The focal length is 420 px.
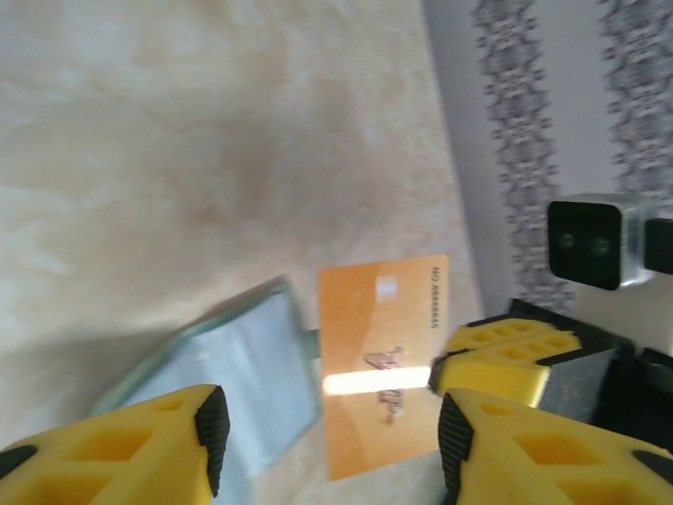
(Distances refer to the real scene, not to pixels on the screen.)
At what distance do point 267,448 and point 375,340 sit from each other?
0.15 meters

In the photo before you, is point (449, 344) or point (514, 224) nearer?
point (449, 344)

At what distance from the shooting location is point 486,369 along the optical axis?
161 millimetres

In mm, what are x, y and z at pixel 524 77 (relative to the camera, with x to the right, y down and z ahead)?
(241, -221, 508)

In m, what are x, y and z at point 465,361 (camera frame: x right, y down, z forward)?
(0.054, 0.042, 0.165)

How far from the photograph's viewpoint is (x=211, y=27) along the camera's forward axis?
0.25 m

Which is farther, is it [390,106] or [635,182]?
[635,182]

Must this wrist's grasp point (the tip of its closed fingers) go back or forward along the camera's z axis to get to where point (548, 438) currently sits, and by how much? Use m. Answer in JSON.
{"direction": "back", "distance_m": 0.024}

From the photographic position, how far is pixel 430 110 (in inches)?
19.25

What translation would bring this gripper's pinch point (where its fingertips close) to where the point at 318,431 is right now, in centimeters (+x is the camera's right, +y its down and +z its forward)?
(-0.9, 9.3, 20.6)

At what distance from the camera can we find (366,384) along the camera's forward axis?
0.16 metres

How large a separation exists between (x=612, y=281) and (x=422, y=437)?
11.3 centimetres

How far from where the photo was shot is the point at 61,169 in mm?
179

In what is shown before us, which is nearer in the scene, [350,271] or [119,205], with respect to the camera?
[350,271]

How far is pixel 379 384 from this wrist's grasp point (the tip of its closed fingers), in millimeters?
68

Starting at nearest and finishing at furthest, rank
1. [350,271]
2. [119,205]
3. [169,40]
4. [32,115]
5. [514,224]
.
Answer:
[350,271], [32,115], [119,205], [169,40], [514,224]

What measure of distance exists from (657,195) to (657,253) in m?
0.38

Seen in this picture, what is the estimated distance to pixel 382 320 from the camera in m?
0.15

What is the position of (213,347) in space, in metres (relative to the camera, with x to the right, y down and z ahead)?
(-0.063, 0.050, 0.226)

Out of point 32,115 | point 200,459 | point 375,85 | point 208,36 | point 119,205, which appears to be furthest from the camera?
point 375,85

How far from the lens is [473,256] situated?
0.62 meters

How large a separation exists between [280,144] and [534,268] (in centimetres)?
44.6

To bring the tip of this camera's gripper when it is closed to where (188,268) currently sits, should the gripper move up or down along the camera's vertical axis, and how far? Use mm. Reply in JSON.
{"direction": "up", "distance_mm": 27}

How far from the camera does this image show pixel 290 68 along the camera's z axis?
0.984ft

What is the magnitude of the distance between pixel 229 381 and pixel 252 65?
0.654ft

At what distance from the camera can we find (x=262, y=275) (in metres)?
0.27

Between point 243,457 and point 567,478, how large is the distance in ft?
0.72
